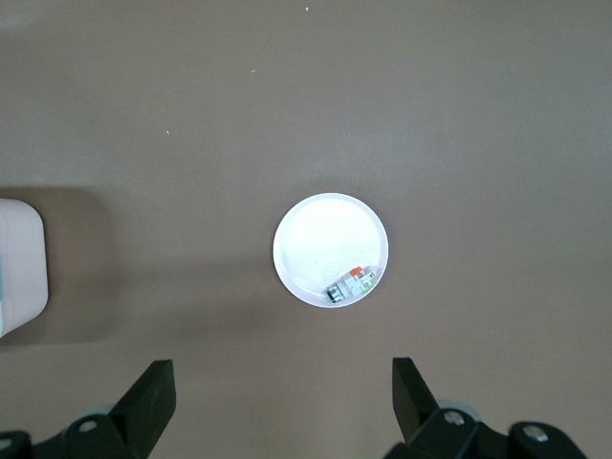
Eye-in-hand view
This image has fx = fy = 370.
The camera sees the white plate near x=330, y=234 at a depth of 60.7 centimetres.
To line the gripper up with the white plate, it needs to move 5.1 centimetres to the right.
